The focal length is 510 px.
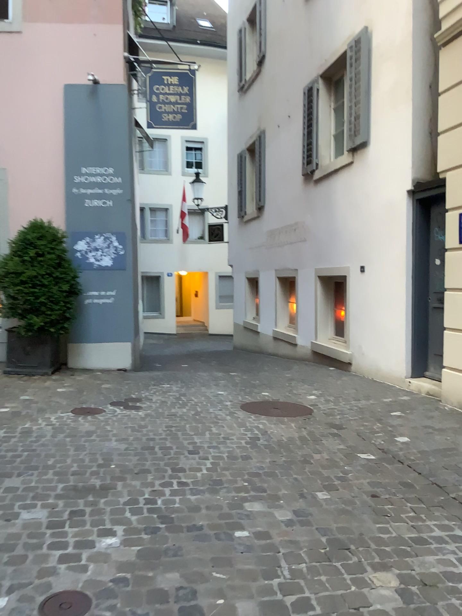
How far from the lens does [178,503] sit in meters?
2.70

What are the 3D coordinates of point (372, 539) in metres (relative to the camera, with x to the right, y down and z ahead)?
(0.68, 1.13, 2.42)

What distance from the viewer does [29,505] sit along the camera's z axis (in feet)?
8.54

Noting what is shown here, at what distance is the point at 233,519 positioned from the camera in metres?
2.55

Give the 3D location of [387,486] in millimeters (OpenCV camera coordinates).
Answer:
(938, 1102, 3037)

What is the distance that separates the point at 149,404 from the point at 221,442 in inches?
53.8

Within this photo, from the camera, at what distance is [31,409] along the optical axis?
451 centimetres

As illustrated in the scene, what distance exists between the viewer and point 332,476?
315 centimetres

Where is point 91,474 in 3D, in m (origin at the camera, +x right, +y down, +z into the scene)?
(-0.82, 1.02, 3.02)

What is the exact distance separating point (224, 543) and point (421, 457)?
71.8 inches

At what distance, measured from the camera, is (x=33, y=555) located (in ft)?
7.04

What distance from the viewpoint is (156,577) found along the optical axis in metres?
2.03

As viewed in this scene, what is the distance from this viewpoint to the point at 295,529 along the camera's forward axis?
2.48 m

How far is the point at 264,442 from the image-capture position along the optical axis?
12.4ft
